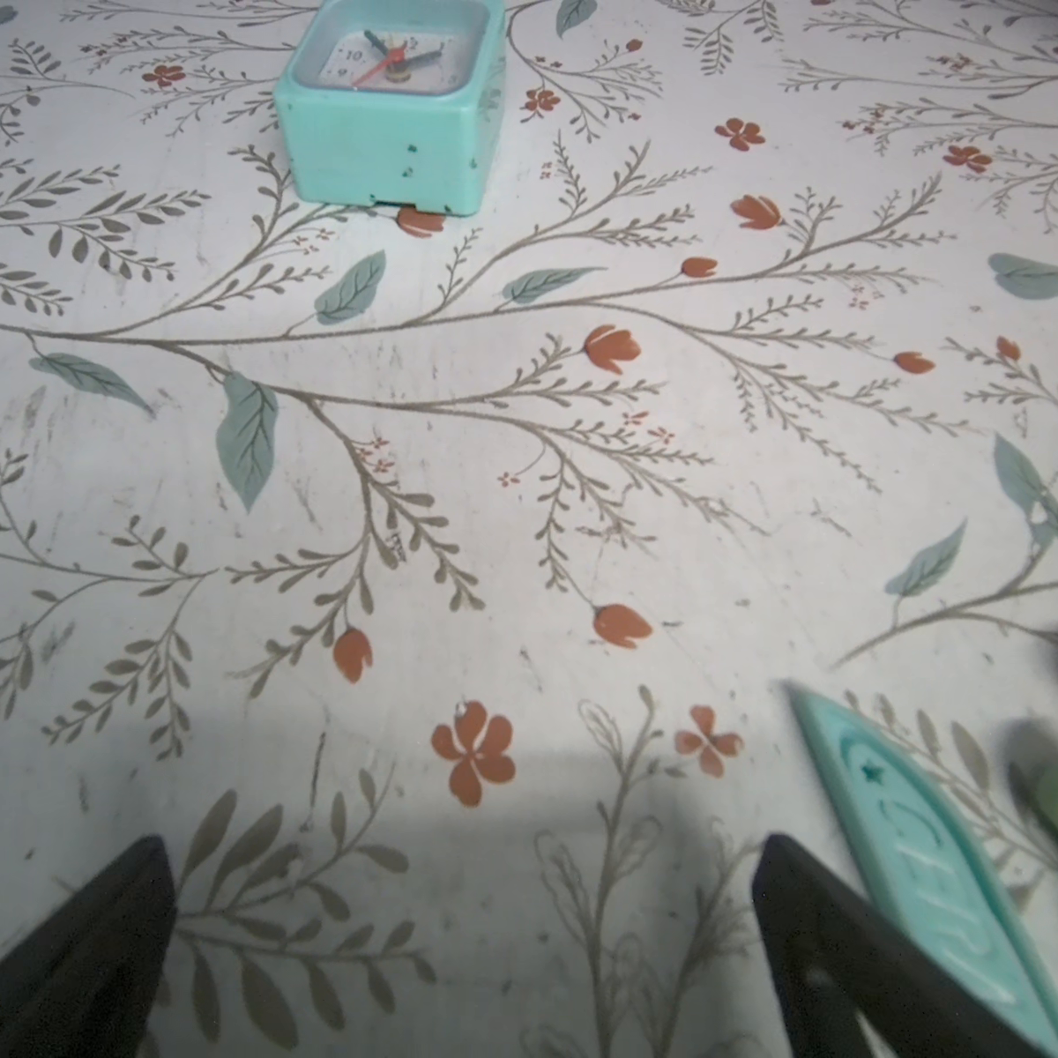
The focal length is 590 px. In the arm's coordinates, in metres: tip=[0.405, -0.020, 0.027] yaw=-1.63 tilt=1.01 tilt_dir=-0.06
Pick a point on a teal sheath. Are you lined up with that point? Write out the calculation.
Teal sheath: pixel (924, 852)
Where the gripper would land if lowered straight down: (460, 867)
Error right in the image ≈ 0.080 m
Error up in the image ≈ 0.002 m
Image right, in the arm's axes = (cos(yaw), sin(yaw)) = (cos(-1.63), sin(-1.63)) = (-0.059, -0.998)
Image up, in the arm's axes = (-sin(yaw), cos(yaw)) = (0.998, -0.059)
Move = error right × image right + error up × image up = 0.080 × (-0.059, -0.998) + 0.002 × (0.998, -0.059) = (-0.003, -0.080) m
Target = tip + move = (0.405, -0.020) + (-0.003, -0.080) = (0.402, -0.100) m
Length of the move = √((-0.003)² + (-0.080)²) = 0.080 m
Lined up (within 0.02 m)? 0.080 ≥ 0.02, so no
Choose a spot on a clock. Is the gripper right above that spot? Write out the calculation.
Clock: pixel (392, 100)
Where the gripper would land if lowered straight down: (460, 867)
Error right in the image ≈ -0.018 m
Error up in the image ≈ 0.170 m
Image right, in the arm's axes = (cos(yaw), sin(yaw)) = (cos(-1.63), sin(-1.63)) = (-0.059, -0.998)
Image up, in the arm's axes = (-sin(yaw), cos(yaw)) = (0.998, -0.059)
Move = error right × image right + error up × image up = -0.018 × (-0.059, -0.998) + 0.170 × (0.998, -0.059) = (0.171, 0.008) m
Target = tip + move = (0.405, -0.020) + (0.171, 0.008) = (0.576, -0.012) m
Length of the move = √(0.171² + 0.008²) = 0.171 m
Lined up (within 0.02 m)? 0.171 ≥ 0.02, so no
